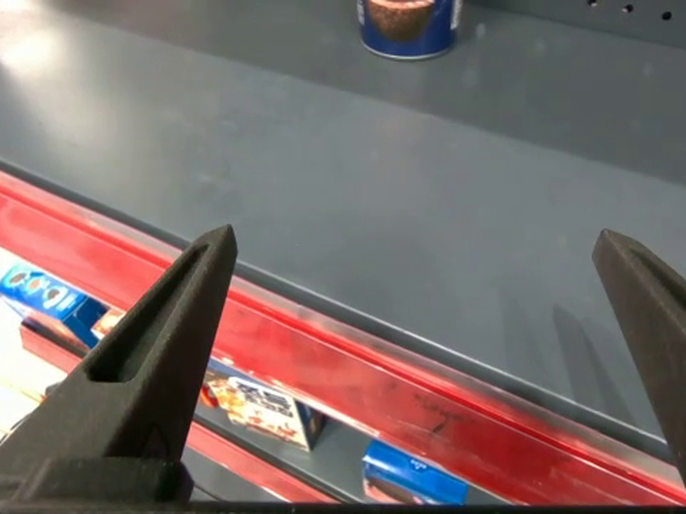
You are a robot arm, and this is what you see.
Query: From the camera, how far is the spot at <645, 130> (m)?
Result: About 0.246 meters
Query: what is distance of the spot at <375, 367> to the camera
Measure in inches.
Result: About 7.0 inches
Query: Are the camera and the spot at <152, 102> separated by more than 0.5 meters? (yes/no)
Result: No
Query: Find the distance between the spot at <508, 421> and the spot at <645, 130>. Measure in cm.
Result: About 19.3 centimeters
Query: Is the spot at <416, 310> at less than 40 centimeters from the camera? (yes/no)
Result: Yes
